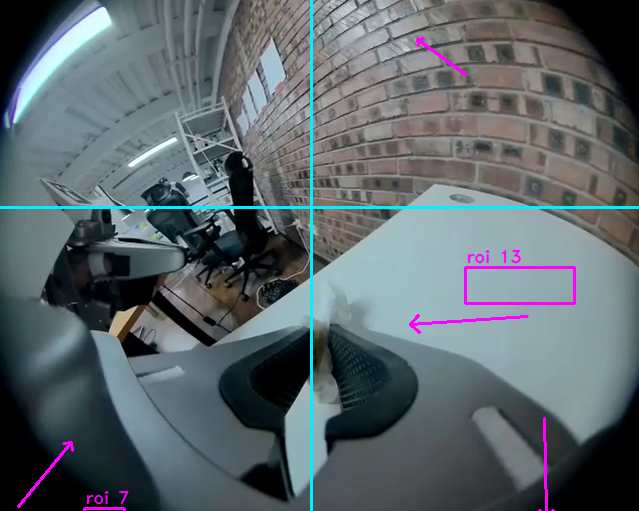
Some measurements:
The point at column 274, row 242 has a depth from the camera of 2.05 m.
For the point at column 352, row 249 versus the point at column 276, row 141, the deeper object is the point at column 276, row 141.
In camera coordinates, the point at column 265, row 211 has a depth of 2.05 m.
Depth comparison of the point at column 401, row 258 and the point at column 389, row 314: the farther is the point at column 401, row 258.
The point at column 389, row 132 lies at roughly 0.37 m from the camera.
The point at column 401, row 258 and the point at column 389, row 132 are 0.45 m apart.
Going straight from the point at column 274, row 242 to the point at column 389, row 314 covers 2.07 m.
